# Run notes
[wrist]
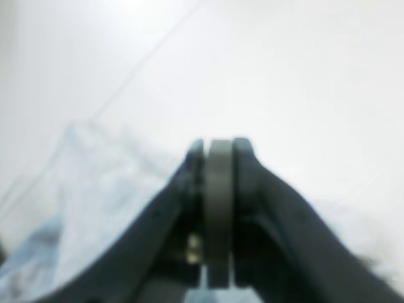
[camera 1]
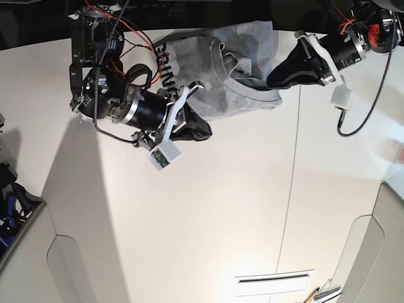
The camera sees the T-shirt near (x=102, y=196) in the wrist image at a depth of 0.277 metres.
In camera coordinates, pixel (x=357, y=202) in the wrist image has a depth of 0.210 metres.
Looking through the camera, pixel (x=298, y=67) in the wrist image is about 0.266 metres away.
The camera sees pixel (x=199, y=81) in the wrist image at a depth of 0.295 metres.
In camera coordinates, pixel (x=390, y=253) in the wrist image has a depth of 0.191 metres.
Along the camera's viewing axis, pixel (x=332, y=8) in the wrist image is 0.277 metres out.
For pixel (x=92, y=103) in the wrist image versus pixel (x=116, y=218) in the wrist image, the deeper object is pixel (x=92, y=103) in the wrist image.
